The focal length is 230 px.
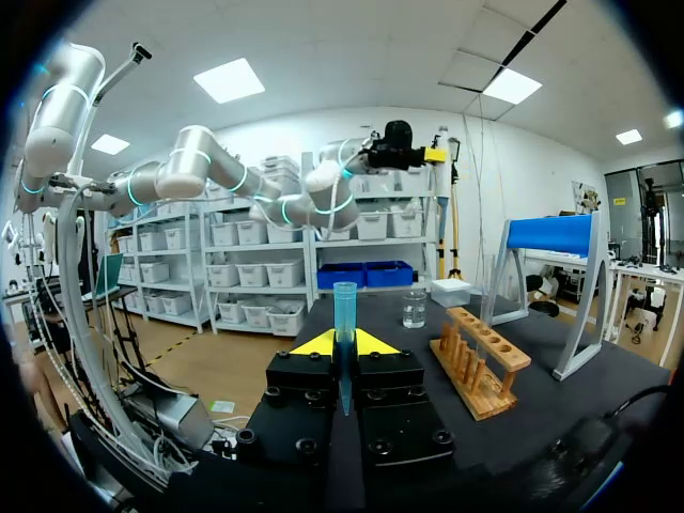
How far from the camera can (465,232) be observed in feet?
8.092

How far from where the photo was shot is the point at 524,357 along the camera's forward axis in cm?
19.0

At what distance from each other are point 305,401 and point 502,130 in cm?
375.4

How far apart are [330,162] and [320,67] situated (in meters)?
1.921

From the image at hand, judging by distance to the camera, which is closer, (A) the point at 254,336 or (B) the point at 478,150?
(A) the point at 254,336

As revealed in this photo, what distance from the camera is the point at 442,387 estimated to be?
0.286 m

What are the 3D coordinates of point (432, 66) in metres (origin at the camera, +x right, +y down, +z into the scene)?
(0.845, -1.800, 1.559)

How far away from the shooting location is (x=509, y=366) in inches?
7.46

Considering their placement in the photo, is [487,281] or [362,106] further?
[362,106]

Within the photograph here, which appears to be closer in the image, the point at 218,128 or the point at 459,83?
the point at 459,83

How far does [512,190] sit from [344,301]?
11.029ft

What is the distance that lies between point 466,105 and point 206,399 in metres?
3.932

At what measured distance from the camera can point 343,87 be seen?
6.627 feet

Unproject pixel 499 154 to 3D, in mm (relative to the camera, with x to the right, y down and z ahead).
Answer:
(2140, -1326, 2419)

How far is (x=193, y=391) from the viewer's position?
1069 mm

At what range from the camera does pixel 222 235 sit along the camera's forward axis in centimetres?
208.3

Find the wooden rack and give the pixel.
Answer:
(476, 358)

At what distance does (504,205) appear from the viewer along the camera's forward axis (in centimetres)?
244.3
